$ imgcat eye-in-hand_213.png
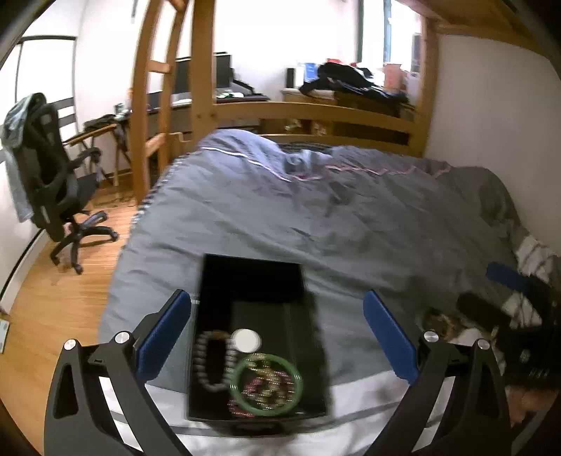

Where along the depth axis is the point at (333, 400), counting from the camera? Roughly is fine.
Close to 176 mm.
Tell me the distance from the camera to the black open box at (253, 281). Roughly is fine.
Estimated at 261 mm.
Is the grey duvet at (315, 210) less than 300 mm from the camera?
No.
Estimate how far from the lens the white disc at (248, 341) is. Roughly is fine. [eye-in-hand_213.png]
228 mm from the camera.
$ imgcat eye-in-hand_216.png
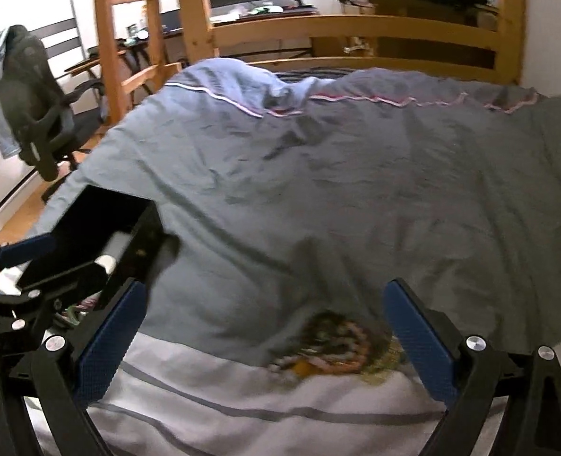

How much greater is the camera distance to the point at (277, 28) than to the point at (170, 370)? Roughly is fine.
By about 523 mm.
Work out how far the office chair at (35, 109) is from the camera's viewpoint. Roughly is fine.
It's roughly 982 mm from the lens.
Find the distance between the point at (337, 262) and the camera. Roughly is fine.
284 mm from the camera.
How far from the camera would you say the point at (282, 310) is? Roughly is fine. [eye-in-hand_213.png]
I'd estimate 273 mm.
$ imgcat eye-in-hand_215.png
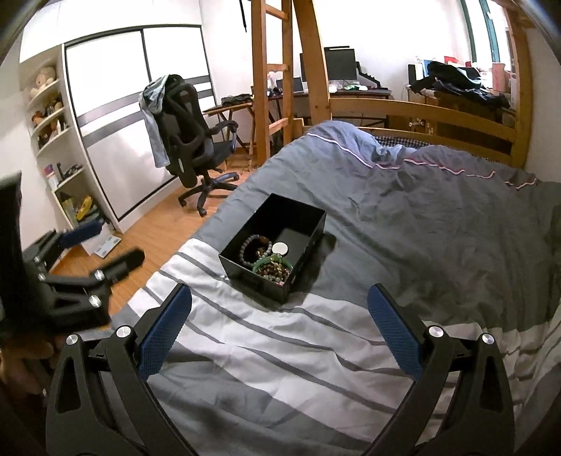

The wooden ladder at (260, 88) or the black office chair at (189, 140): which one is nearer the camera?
The wooden ladder is the nearer one.
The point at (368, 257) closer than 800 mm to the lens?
Yes.
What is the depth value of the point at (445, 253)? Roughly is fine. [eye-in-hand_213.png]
I'd estimate 356 mm.
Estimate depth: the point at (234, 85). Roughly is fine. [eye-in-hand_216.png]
I'd say 597 mm.
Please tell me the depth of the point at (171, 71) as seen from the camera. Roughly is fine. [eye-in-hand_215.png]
About 1704 mm.
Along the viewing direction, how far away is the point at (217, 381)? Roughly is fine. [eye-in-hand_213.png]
That's 182 mm.
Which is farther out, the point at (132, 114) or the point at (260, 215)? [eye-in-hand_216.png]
Looks like the point at (132, 114).
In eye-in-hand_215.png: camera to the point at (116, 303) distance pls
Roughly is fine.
The point at (116, 303) sits about 1018 mm away.
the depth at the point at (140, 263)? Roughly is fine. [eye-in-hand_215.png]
Around 152 mm.
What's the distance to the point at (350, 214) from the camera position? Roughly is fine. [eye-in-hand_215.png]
Roughly 454 mm from the viewpoint.
